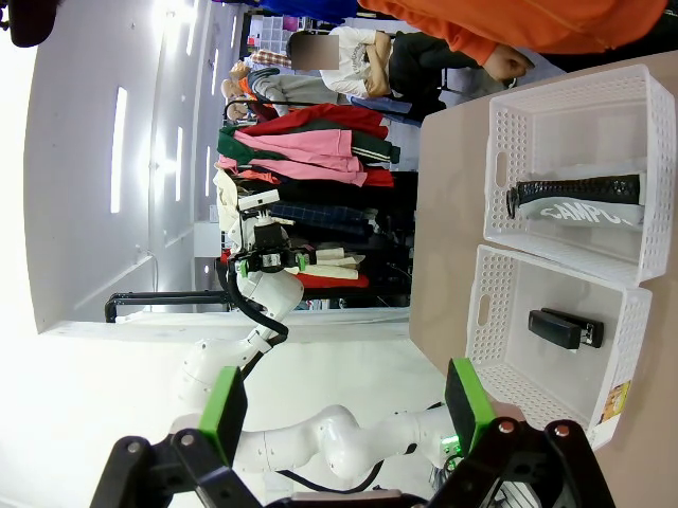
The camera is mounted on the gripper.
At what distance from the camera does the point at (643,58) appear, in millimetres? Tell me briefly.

In this image, the depth of the point at (643,58) is roughly 292 millimetres.

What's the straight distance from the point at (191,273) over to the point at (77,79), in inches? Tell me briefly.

The point at (191,273) and the point at (77,79) are 143.8 inches apart.

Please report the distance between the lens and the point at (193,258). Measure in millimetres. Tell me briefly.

The point at (193,258) lies at roughly 5508 millimetres from the camera.

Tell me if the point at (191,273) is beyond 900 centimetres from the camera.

no

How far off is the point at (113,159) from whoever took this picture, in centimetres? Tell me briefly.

Looking through the camera, the point at (113,159) is about 274.5 centimetres away.

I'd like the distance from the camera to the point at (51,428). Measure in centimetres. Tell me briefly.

From where the picture was taken, the point at (51,428) is about 165.1 centimetres away.

